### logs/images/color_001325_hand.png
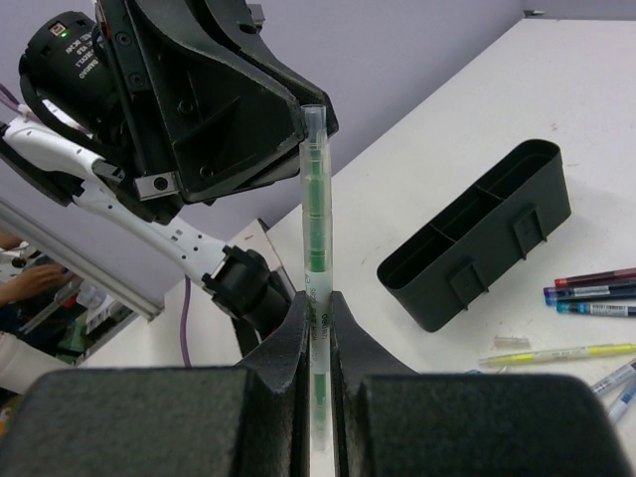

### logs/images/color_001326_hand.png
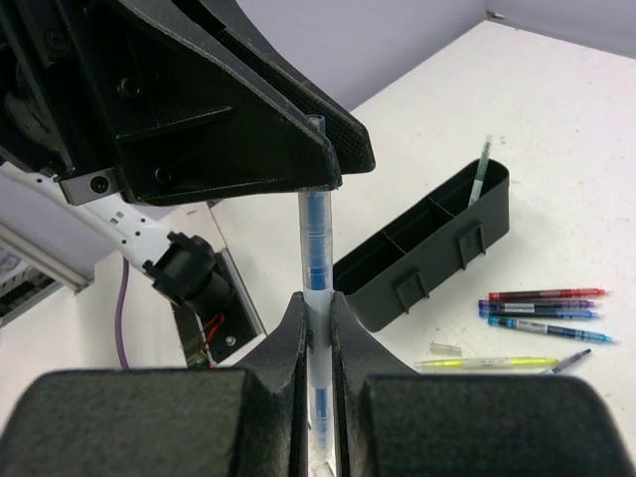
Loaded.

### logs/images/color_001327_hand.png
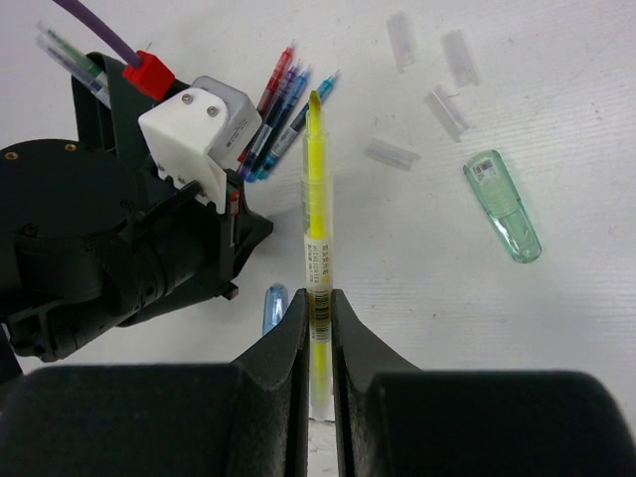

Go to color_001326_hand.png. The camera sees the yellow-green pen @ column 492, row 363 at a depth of 0.413 m.
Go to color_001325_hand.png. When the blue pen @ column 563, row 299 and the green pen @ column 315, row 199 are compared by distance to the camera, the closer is the green pen.
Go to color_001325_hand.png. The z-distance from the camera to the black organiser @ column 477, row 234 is 0.411 m.
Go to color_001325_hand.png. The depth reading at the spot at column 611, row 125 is 0.517 m.
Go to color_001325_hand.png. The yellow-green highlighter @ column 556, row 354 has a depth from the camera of 0.375 m.
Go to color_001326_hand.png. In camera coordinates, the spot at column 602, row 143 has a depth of 0.529 m.
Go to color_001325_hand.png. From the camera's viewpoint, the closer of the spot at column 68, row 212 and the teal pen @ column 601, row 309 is the teal pen @ column 601, row 309.
